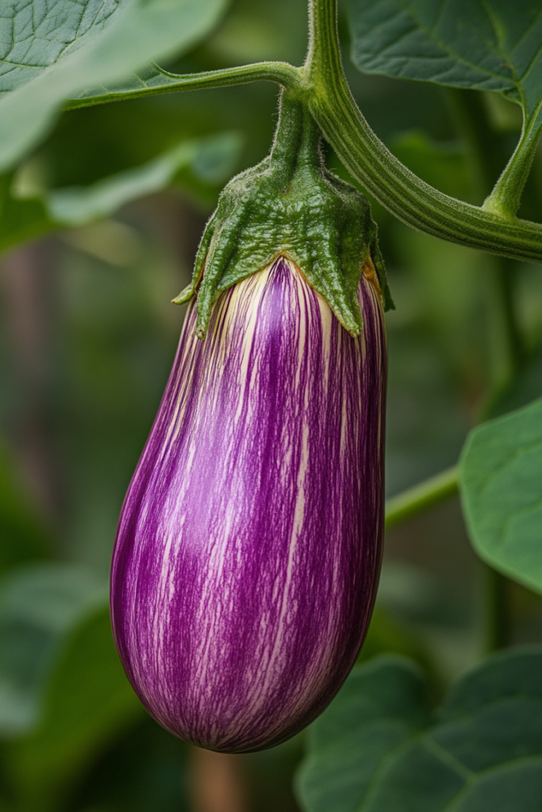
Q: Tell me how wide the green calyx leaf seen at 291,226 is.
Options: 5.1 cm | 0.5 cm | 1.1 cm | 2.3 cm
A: 5.1 cm
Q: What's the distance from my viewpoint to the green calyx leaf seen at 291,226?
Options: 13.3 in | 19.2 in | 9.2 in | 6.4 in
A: 13.3 in
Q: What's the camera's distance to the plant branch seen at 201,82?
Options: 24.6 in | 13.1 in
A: 13.1 in
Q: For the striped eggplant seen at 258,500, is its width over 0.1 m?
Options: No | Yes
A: No
